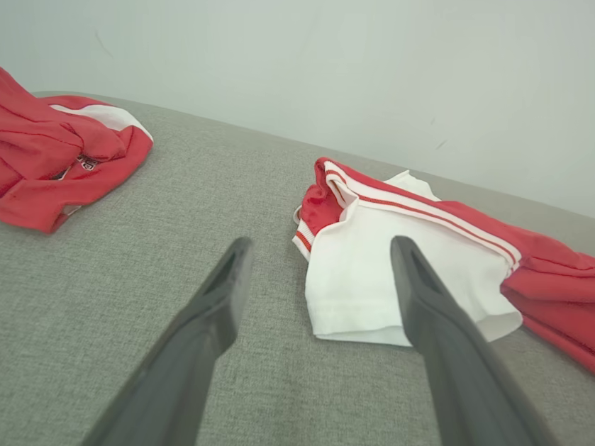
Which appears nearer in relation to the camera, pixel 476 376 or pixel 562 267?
pixel 476 376

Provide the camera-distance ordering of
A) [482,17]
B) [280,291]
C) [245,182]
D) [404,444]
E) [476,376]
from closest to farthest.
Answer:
[476,376]
[404,444]
[280,291]
[245,182]
[482,17]

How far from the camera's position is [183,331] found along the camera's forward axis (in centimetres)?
7.5

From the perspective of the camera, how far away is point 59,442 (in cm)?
13.9

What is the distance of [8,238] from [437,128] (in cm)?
59.6

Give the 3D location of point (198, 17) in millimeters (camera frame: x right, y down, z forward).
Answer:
(-148, -310, 535)

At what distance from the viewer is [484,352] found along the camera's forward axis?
66mm

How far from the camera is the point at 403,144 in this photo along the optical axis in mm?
615

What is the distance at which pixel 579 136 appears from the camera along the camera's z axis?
58.7 cm

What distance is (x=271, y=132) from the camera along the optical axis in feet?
2.025

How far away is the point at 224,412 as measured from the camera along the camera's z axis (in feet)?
0.521

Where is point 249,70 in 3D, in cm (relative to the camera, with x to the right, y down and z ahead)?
(-7.5, -24.5, 56.8)

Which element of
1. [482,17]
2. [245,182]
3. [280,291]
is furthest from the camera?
[482,17]

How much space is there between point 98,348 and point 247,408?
0.259ft

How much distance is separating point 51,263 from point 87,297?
1.37 inches

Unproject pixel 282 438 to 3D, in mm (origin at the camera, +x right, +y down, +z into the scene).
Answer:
(-7, 100, 155)

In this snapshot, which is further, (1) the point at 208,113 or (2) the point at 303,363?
(1) the point at 208,113

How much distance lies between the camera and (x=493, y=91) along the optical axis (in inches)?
22.05

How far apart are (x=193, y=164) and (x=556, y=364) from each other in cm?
32.3

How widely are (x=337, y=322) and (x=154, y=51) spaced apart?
0.551m

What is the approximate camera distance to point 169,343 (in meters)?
0.072

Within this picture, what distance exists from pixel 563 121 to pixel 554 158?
0.069m

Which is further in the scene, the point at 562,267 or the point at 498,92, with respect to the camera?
the point at 498,92
